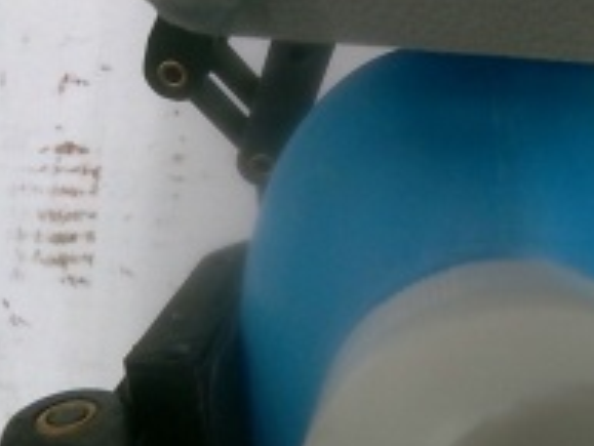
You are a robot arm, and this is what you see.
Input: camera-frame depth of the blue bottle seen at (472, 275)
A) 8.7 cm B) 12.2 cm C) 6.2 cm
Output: C) 6.2 cm
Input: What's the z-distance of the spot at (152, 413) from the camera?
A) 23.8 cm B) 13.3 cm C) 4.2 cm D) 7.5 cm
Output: D) 7.5 cm
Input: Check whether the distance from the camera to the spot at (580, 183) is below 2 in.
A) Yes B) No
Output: B) No
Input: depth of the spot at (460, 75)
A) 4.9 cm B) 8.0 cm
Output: B) 8.0 cm
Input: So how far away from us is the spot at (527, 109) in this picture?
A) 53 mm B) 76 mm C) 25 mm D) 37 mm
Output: B) 76 mm
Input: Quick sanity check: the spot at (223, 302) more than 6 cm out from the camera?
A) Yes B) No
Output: A) Yes
